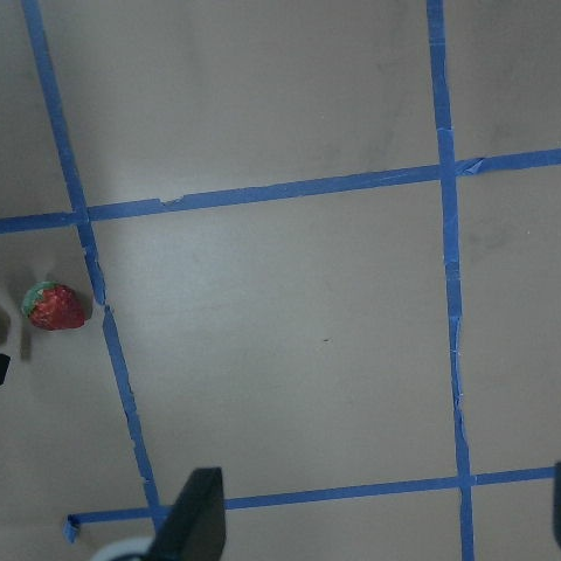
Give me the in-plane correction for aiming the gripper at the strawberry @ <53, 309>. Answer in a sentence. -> To point right at the strawberry @ <53, 309>, I need to shift 20.0 centimetres to the left and 2.1 centimetres up.
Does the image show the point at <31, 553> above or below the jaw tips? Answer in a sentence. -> The point at <31, 553> appears below the jaw tips in the image.
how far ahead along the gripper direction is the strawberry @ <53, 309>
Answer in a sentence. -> To be level with the strawberry @ <53, 309>, the gripper must still advance 18.7 centimetres.
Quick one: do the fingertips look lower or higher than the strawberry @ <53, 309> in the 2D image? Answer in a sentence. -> The fingertips are lower in the 2D image.
